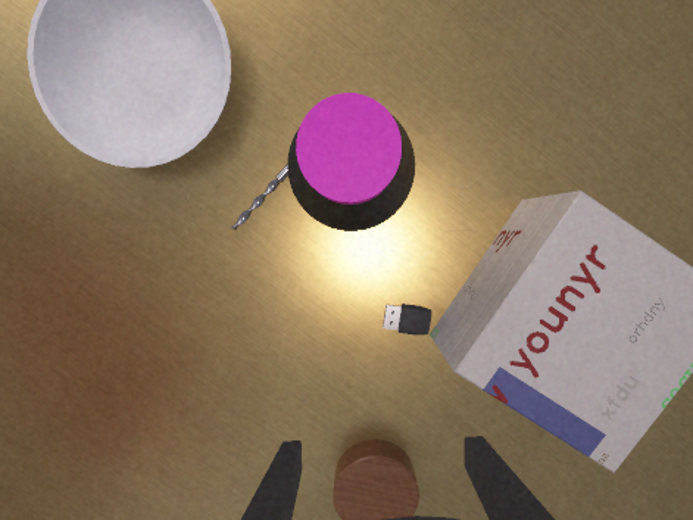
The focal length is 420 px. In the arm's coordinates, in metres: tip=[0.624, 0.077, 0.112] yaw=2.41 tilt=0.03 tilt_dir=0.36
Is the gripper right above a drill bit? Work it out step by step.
Drill bit: pixel (262, 196)
Spot straight below the gripper: (374, 372)
Gap right in the image: about -0.062 m
Gap up in the image: about 0.105 m
Image right, in the arm's axes = (cos(yaw), sin(yaw)) = (cos(2.41), sin(2.41)) = (-0.744, 0.668)
Image up, in the arm's axes = (-sin(yaw), cos(yaw)) = (-0.668, -0.744)
Move = gap right * image right + gap up * image up = -0.062 * (-0.744, 0.668) + 0.105 * (-0.668, -0.744) = (-0.024, -0.120) m
New position = tip + move = (0.624, 0.077) + (-0.024, -0.120) = (0.600, -0.043) m
Distance to move = sqrt((-0.024)^2 + (-0.120)^2) = 0.122 m
Lined up (within 0.02 m)? 0.122 >= 0.02, so no
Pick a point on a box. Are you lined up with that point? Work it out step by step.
Box: pixel (583, 324)
Spot straight below the gripper: (374, 372)
Gap right in the image: about 0.089 m
Gap up in the image: about 0.045 m
Image right, in the arm's axes = (cos(yaw), sin(yaw)) = (cos(2.41), sin(2.41)) = (-0.744, 0.668)
Image up, in the arm's axes = (-sin(yaw), cos(yaw)) = (-0.668, -0.744)
Move = gap right * image right + gap up * image up = 0.089 * (-0.744, 0.668) + 0.045 * (-0.668, -0.744) = (-0.096, 0.026) m
New position = tip + move = (0.624, 0.077) + (-0.096, 0.026) = (0.528, 0.103) m
Distance to move = sqrt((-0.096)^2 + 0.026^2) = 0.099 m
Lined up (within 0.02 m)? 0.099 >= 0.02, so no
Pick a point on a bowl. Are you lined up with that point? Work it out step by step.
Bowl: pixel (128, 59)
Spot straight below the gripper: (374, 372)
Gap right in the image: about -0.132 m
Gap up in the image: about 0.180 m
Image right, in the arm's axes = (cos(yaw), sin(yaw)) = (cos(2.41), sin(2.41)) = (-0.744, 0.668)
Image up, in the arm's axes = (-sin(yaw), cos(yaw)) = (-0.668, -0.744)
Move = gap right * image right + gap up * image up = -0.132 * (-0.744, 0.668) + 0.180 * (-0.668, -0.744) = (-0.022, -0.222) m
New position = tip + move = (0.624, 0.077) + (-0.022, -0.222) = (0.602, -0.145) m
Distance to move = sqrt((-0.022)^2 + (-0.222)^2) = 0.223 m
Lined up (within 0.02 m)? 0.223 >= 0.02, so no
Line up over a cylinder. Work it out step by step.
Cylinder: pixel (374, 483)
Spot straight below the gripper: (374, 372)
Gap right in the image: about -0.001 m
Gap up in the image: about -0.059 m
Image right, in the arm's axes = (cos(yaw), sin(yaw)) = (cos(2.41), sin(2.41)) = (-0.744, 0.668)
Image up, in the arm's axes = (-sin(yaw), cos(yaw)) = (-0.668, -0.744)
Move = gap right * image right + gap up * image up = -0.001 * (-0.744, 0.668) + (-0.059) * (-0.668, -0.744) = (0.040, 0.043) m
New position = tip + move = (0.624, 0.077) + (0.040, 0.043) = (0.664, 0.120) m
Distance to move = sqrt(0.040^2 + 0.043^2) = 0.059 m
Lined up to begin with (within 0.02 m)? 0.059 >= 0.02, so no
